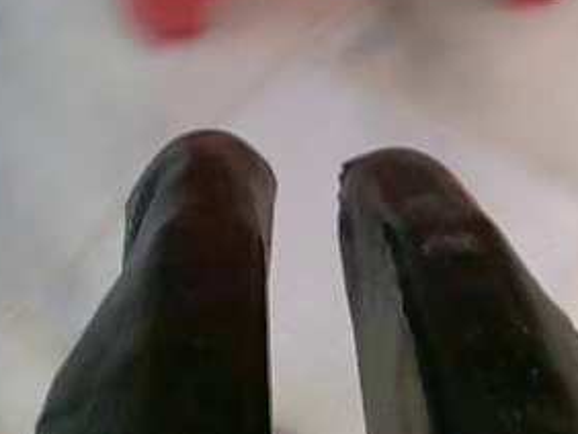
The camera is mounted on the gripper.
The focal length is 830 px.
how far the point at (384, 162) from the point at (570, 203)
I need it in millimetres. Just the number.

574

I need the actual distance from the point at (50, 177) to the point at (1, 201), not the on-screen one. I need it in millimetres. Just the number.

42

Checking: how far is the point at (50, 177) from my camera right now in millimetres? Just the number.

623

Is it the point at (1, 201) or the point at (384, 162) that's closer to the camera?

point at (384, 162)

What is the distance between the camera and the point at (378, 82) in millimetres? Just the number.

627

